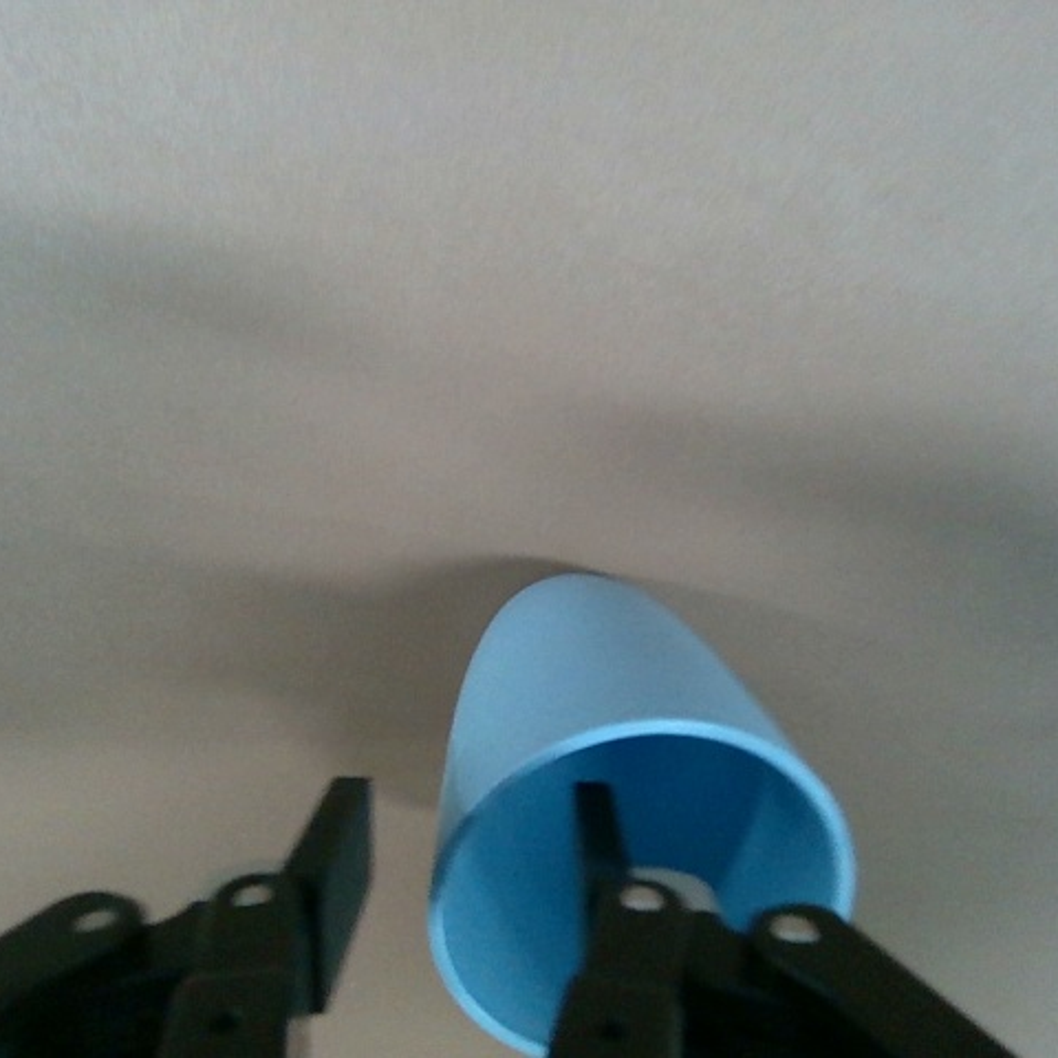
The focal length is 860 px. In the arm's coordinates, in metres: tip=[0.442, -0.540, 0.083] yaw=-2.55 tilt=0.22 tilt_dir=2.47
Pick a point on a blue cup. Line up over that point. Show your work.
Blue cup: at (587, 684)
Spot straight below the gripper: (469, 861)
Error right in the picture: about 0.024 m
Error up in the picture: about 0.034 m
Picture right, in the arm's axes = (cos(yaw), sin(yaw)) = (cos(-2.55), sin(-2.55)) = (-0.830, -0.558)
Picture up, in the arm's axes = (-sin(yaw), cos(yaw)) = (0.558, -0.830)
Move = error right * picture right + error up * picture up = 0.024 * (-0.830, -0.558) + 0.034 * (0.558, -0.830) = (-0.001, -0.042) m
Goal = tip + move = (0.442, -0.540) + (-0.001, -0.042) = (0.441, -0.582) m
Distance to move = sqrt((-0.001)^2 + (-0.042)^2) = 0.042 m
Lined up before moving (within 0.02 m)? 0.042 >= 0.02, so no
